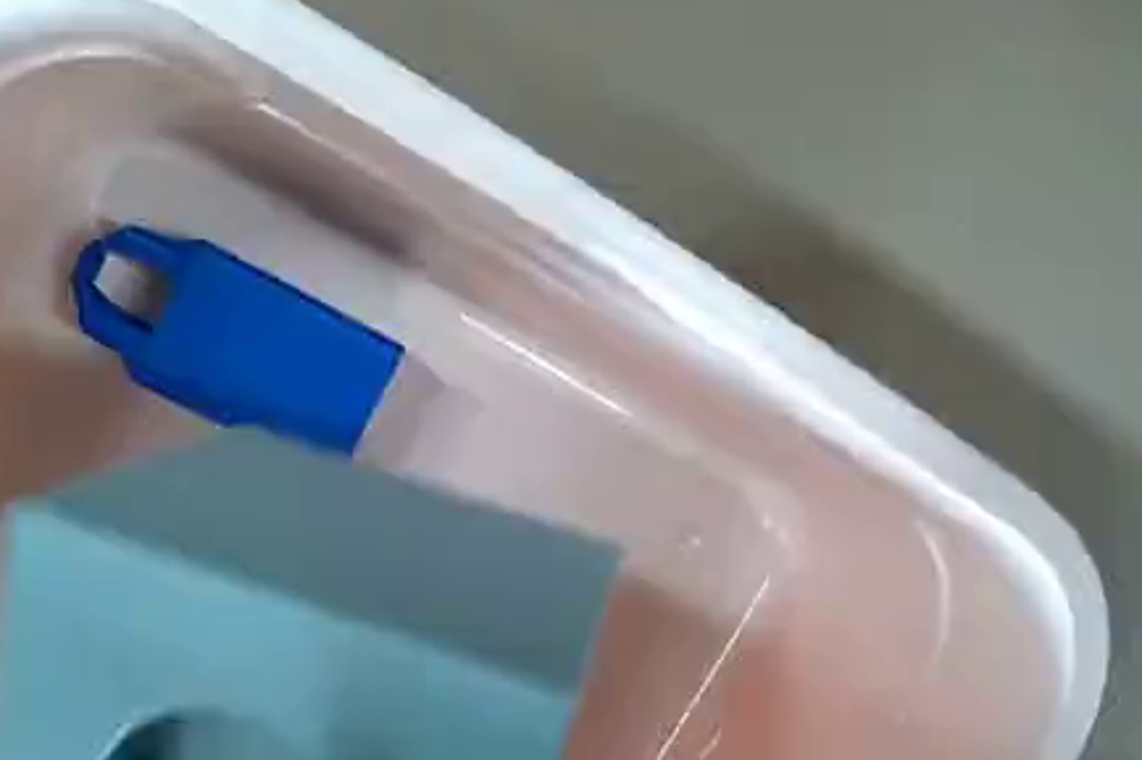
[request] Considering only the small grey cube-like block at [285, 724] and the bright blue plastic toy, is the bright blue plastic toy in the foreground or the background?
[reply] The background.
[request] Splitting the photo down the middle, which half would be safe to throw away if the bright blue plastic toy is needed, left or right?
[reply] Right.
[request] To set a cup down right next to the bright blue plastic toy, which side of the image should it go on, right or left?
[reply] Left.
